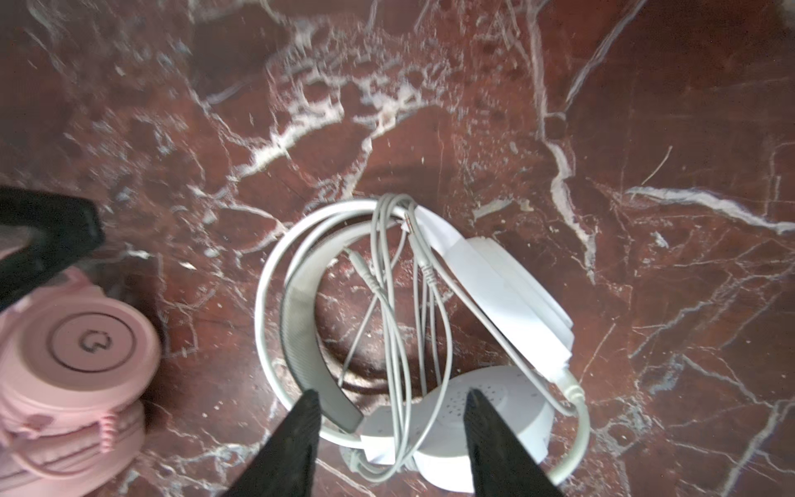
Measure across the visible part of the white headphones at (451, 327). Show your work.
True span ≈ 17.4 cm
Edges: (341, 445), (515, 260)
Span in pixels = √((515 - 341)² + (445 - 260)²) = 254 px
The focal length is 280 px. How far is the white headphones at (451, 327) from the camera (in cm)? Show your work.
Distance from the camera = focal length · true span / span in pixels = 280 · 17.4 / 254 = 19.2 cm
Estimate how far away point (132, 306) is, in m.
0.262
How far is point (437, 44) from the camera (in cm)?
23.8
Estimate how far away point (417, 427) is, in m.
0.182
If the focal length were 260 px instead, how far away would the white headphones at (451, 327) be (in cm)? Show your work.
Distance from the camera = focal length · true span / span in pixels = 260 · 17.4 / 254 = 17.8 cm
